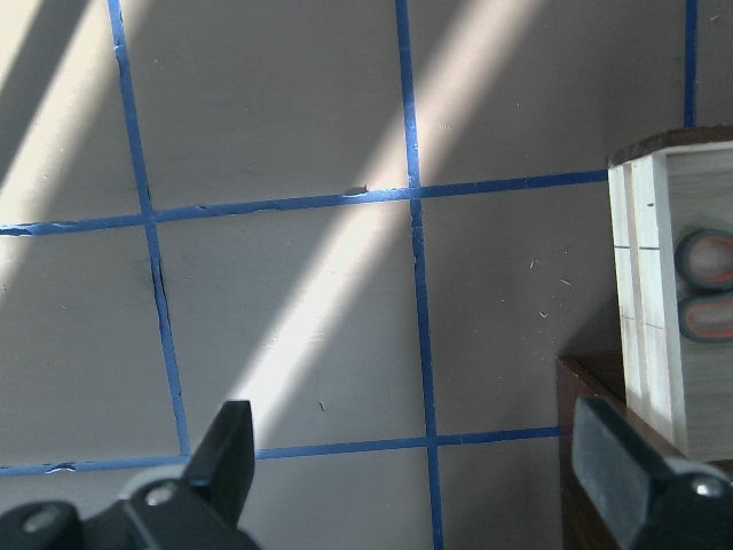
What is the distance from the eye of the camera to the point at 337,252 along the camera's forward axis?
18.89 inches

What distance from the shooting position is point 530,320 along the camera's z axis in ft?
1.60

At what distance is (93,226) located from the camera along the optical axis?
47.8cm

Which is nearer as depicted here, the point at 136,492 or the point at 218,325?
the point at 136,492

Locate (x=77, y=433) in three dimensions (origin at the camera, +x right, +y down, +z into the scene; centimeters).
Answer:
(-28.7, 15.4, 51.4)

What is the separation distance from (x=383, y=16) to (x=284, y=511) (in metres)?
0.47

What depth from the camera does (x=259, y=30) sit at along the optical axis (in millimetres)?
447

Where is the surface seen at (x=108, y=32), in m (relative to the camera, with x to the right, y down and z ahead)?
(-0.225, -0.202, 0.449)

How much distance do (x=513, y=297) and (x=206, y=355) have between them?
28.8 centimetres

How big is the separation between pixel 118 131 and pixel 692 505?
1.613 ft

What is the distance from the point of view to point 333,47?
44.9cm

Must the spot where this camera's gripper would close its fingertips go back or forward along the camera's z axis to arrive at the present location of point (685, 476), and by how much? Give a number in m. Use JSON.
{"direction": "back", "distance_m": 0.058}

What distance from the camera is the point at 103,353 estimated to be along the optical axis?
0.50m

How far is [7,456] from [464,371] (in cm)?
45.0

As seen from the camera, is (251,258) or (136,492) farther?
(251,258)

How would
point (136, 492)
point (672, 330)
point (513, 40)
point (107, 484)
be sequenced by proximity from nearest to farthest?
point (136, 492) < point (672, 330) < point (513, 40) < point (107, 484)

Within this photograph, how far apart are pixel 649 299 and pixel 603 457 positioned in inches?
9.21

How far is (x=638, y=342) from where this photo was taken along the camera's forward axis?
1.140 ft

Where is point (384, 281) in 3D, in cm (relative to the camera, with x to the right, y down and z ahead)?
(0.8, 0.7, 48.4)

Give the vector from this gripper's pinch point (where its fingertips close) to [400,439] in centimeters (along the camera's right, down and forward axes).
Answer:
(1.2, 12.0, 35.2)

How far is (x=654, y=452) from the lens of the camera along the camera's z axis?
112 millimetres

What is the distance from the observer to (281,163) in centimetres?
46.6

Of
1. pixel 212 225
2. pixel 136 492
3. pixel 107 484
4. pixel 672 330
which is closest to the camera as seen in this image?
pixel 136 492

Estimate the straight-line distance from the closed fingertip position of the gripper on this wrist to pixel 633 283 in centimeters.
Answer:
24.2

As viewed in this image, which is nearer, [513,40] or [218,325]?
[513,40]

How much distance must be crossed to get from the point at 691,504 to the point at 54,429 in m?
0.57

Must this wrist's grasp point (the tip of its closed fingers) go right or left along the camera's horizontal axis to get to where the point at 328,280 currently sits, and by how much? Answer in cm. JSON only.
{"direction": "left", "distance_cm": 5.5}
